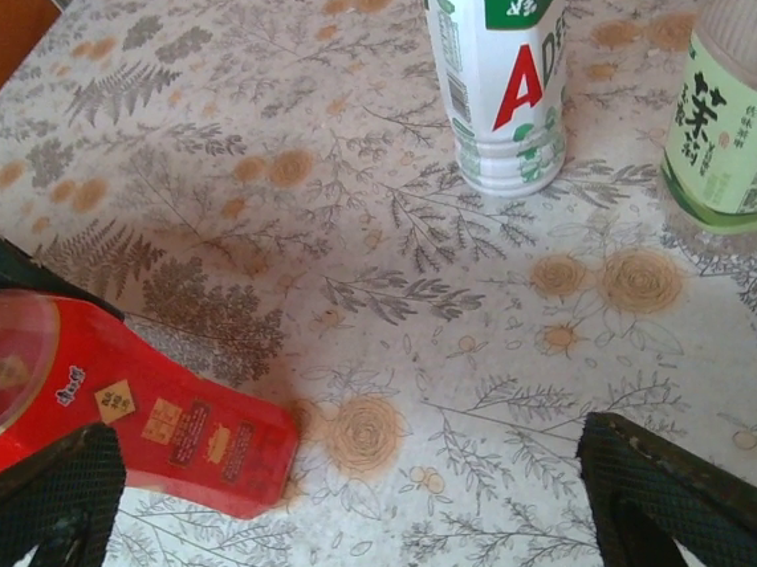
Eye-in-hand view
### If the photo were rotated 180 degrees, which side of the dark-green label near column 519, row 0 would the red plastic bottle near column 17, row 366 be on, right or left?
right

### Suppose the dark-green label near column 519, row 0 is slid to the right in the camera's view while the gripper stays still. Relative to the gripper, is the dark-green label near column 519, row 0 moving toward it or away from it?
away from it

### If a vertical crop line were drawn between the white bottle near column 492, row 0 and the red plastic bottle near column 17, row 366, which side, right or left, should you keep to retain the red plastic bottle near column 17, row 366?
left

